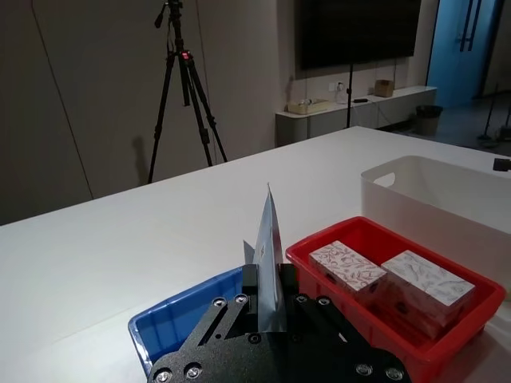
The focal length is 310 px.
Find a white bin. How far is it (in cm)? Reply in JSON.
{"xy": [473, 229], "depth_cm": 44.2}
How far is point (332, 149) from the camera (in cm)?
100.6
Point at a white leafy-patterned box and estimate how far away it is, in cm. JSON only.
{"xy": [354, 273], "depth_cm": 41.1}
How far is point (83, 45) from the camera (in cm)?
147.4
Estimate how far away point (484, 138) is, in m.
3.131
